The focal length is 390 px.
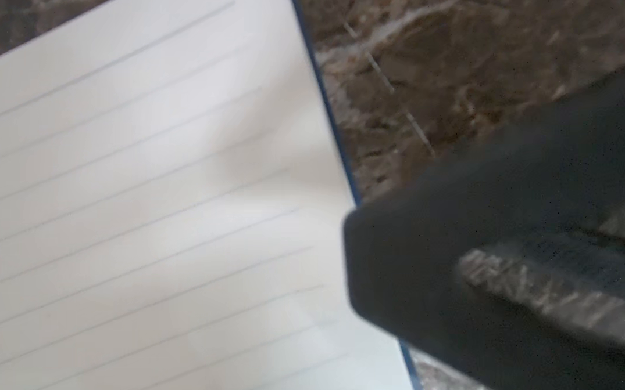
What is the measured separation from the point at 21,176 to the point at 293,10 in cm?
8.2

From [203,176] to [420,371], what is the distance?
7.5 centimetres

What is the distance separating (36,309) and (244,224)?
58 mm

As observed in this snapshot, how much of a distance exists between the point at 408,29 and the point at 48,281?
112mm

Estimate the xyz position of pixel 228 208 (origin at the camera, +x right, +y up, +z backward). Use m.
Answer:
(-0.022, -0.003, -0.099)

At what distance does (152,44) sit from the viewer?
0.10 meters

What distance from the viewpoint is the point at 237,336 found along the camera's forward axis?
0.322ft

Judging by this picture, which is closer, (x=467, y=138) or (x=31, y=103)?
(x=31, y=103)

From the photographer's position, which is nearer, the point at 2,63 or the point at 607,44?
the point at 2,63

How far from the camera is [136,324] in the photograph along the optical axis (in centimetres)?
9.2

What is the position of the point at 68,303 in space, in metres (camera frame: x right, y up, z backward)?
(-0.063, -0.026, -0.089)

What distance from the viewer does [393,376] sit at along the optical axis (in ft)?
0.35

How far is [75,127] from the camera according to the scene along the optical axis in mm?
92

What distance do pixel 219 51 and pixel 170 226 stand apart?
0.146ft

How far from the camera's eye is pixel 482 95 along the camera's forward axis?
11.8 centimetres

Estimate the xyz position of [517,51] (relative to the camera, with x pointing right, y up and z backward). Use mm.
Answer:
(51, 34, -121)

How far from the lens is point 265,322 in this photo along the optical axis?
0.10 metres

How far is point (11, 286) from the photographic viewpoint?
85 mm

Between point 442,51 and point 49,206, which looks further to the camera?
point 442,51

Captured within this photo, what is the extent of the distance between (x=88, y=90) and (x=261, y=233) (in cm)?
5.7

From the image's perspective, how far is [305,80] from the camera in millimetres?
107
